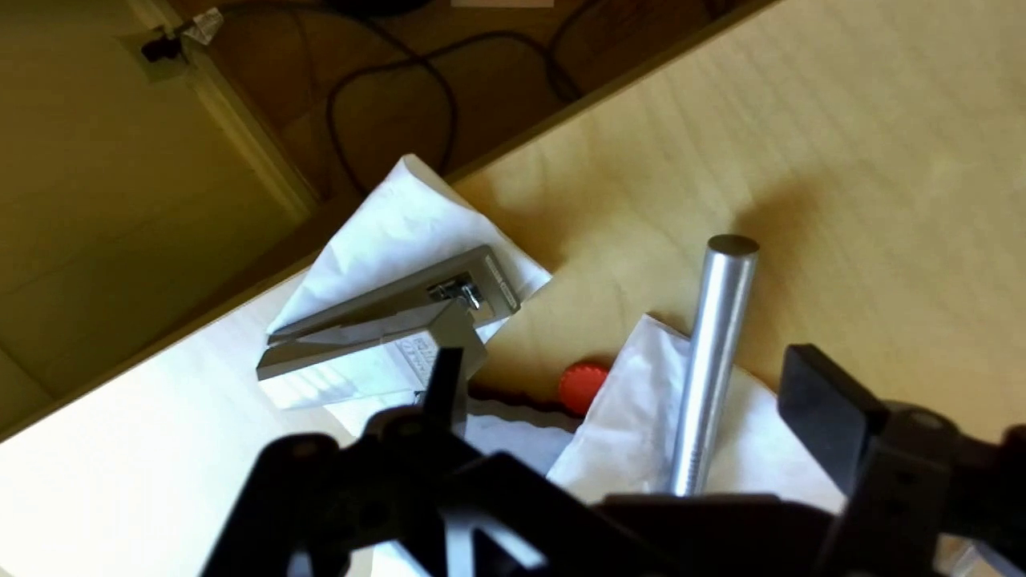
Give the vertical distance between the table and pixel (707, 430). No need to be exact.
1 in.
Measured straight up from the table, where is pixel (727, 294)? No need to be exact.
1 in.
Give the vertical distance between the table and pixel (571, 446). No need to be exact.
1 in.
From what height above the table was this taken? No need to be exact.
10 in.
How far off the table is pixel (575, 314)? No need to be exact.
0 in.
